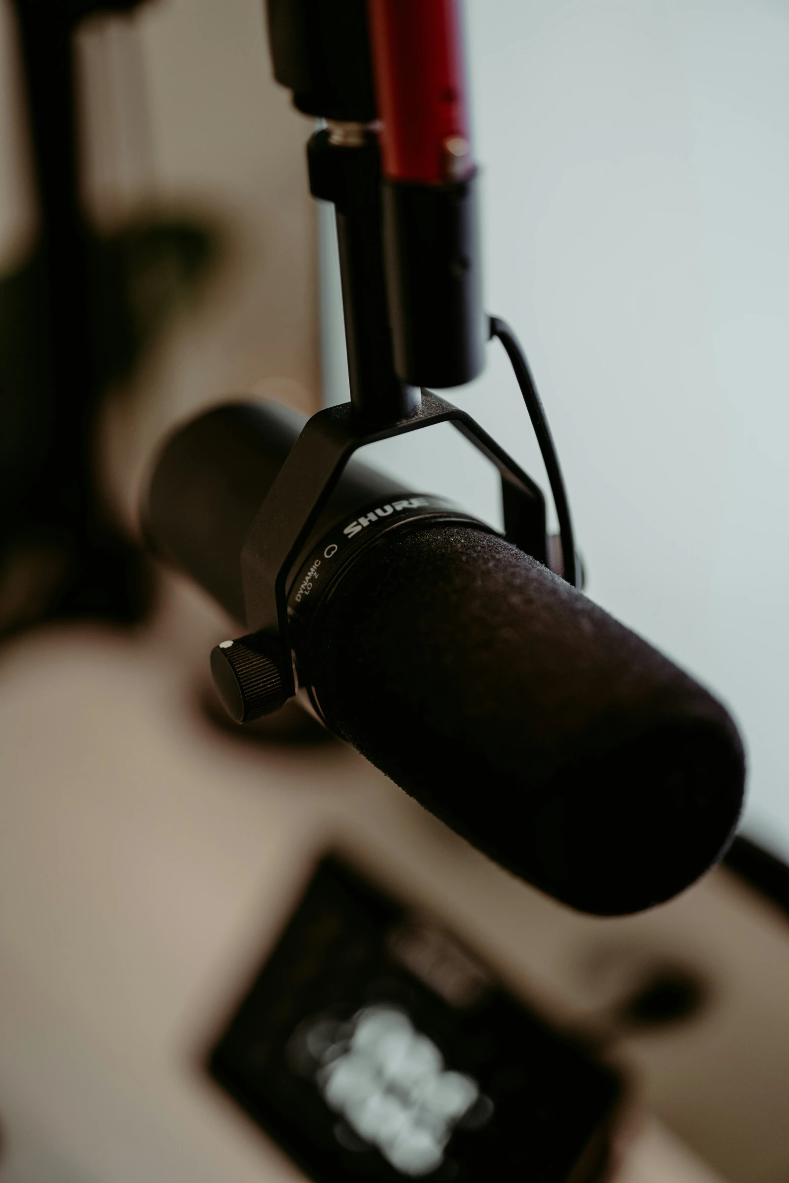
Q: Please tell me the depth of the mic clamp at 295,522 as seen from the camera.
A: 35.4 centimetres
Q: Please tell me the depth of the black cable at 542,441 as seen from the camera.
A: 37.5 centimetres
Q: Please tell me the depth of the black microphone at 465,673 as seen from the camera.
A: 32.7 centimetres
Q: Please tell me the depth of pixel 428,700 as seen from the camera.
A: 33.2 centimetres
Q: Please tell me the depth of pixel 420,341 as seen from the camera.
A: 31.5 centimetres
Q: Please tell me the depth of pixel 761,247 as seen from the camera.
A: 47.1 centimetres
